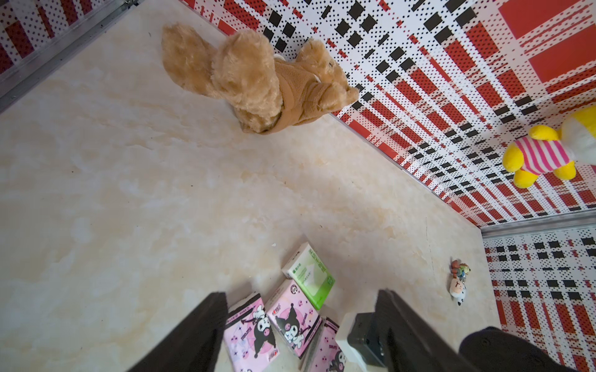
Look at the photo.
- max dimension of the green-and-white pack @ [305, 269] (cm): 7.7
- 3D dist the pink pack @ [295, 318] to the brown plush bear @ [278, 93] (cm): 28.1
- distance from camera to the brown plush bear (cm): 27.6
- longest side of the pink pack @ [295, 318] (cm): 7.6
- estimated width of the green-and-white pack @ [305, 269] (cm): 5.0
- width (the pink pack @ [295, 318]) (cm): 5.3
